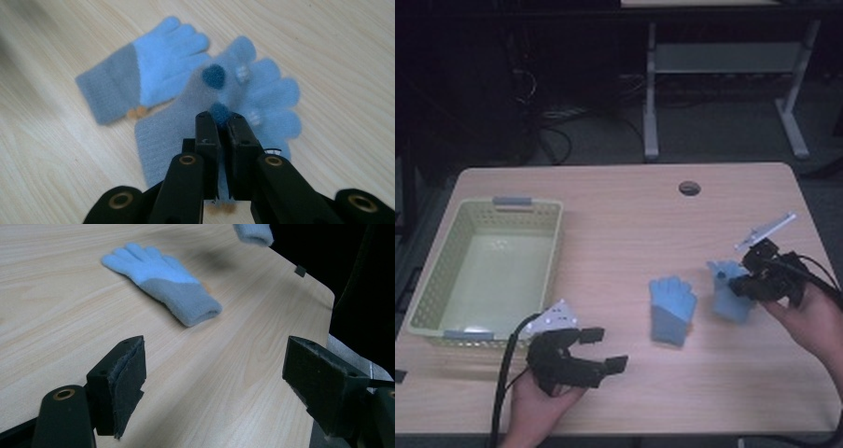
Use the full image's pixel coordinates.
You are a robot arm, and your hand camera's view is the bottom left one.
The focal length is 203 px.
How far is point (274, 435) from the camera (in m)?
0.160
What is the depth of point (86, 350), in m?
0.148
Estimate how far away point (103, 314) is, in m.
0.174
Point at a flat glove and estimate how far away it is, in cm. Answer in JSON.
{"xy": [160, 280], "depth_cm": 20.7}
